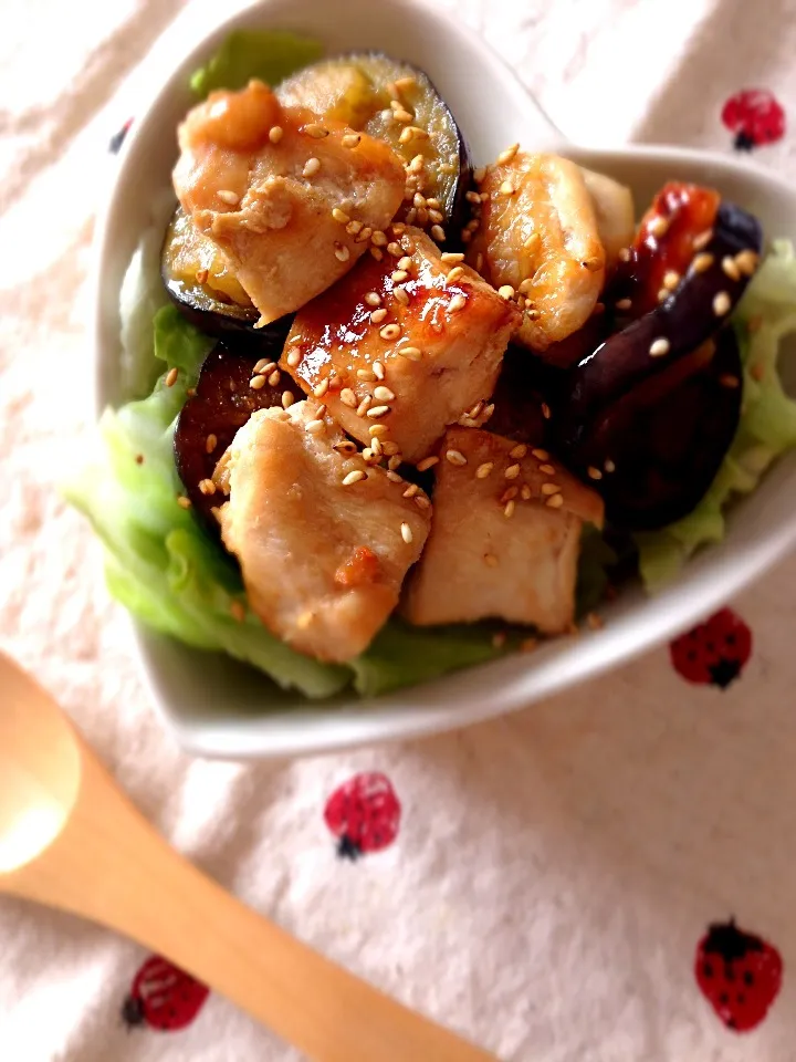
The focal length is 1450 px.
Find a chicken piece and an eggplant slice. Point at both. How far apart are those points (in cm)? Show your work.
Chicken piece: at (316, 530), depth ≈ 24.3 cm
Eggplant slice: at (666, 325), depth ≈ 23.7 cm
Gap in the image plane ≈ 6.6 cm
Depth gap = 24.3 - 23.7 = 0.6 cm
Distance = √(gap in the image plane² + depth gap²) = √(6.6² + 0.6²) = 6.6 cm
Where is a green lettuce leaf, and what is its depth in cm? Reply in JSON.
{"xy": [171, 532], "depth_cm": 24.6}
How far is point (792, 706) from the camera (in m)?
0.30
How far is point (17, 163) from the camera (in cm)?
32.7
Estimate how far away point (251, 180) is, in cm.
23.5
